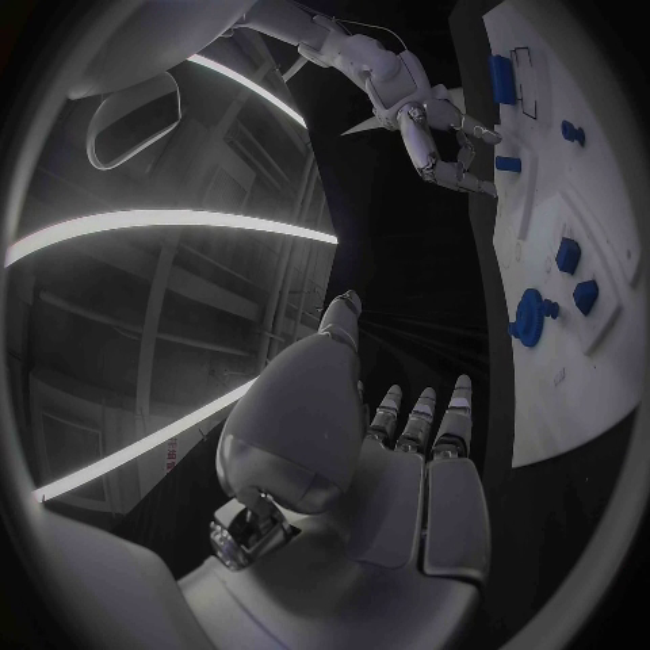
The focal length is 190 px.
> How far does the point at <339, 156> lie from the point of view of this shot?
1.303 meters
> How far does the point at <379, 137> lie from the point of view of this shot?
1.041 meters
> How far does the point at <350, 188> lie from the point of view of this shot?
1.436 meters
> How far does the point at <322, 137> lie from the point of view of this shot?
1.261 meters
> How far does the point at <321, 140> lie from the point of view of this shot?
1.285 meters
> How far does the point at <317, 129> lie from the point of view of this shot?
1.237 meters
